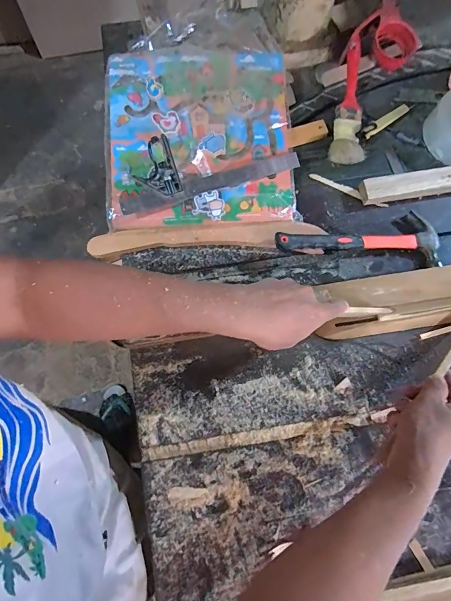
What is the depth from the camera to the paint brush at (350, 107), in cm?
60.6
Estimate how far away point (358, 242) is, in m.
0.559
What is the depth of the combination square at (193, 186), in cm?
57.4
